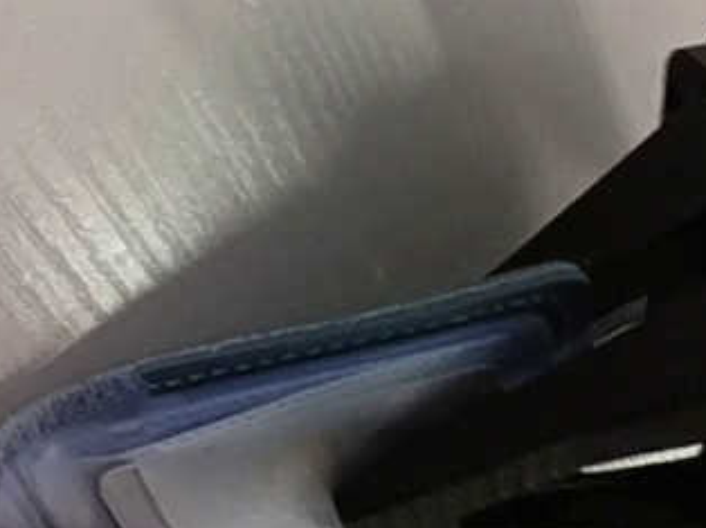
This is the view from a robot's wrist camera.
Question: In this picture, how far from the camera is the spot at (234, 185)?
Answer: Roughly 4.4 inches.

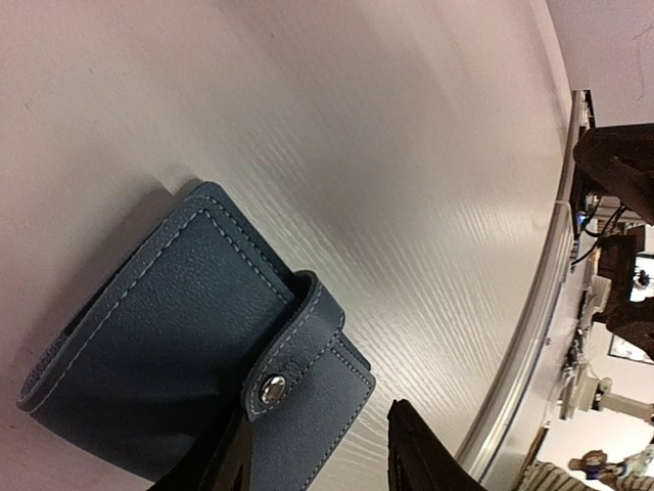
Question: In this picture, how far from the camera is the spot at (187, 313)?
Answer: Roughly 3.1 inches.

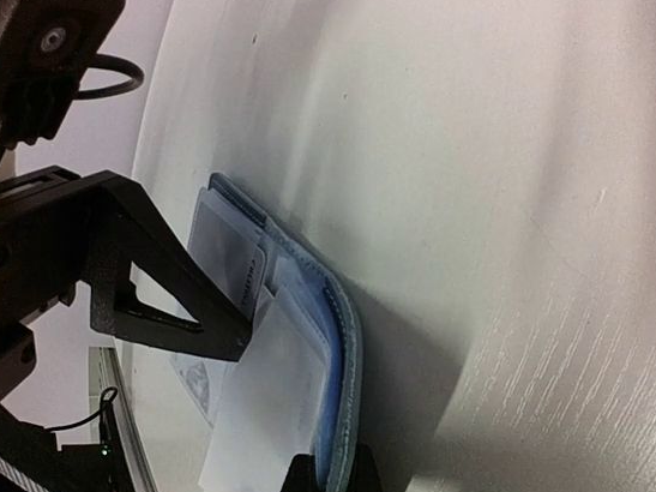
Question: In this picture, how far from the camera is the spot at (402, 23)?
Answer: Roughly 3.9 inches.

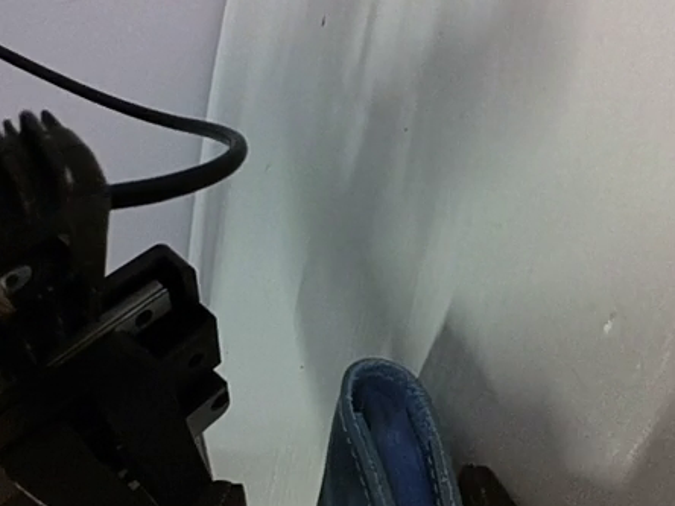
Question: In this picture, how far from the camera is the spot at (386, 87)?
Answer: Roughly 5.7 inches.

